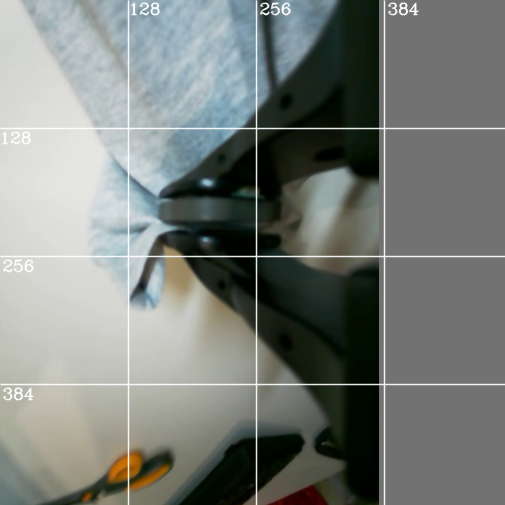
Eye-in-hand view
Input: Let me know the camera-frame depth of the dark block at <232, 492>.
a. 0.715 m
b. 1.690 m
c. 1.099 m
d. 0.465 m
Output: d
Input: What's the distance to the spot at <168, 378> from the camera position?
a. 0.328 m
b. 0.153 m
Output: a
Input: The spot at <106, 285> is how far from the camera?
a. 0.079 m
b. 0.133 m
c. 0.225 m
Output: c
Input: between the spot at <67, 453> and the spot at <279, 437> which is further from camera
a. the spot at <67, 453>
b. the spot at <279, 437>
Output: b
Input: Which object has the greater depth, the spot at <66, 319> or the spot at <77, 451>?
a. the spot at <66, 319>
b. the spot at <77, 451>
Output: b
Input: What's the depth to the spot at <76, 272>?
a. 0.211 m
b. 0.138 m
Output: a
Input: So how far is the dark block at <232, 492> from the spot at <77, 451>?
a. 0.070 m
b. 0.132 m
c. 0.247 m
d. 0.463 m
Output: c
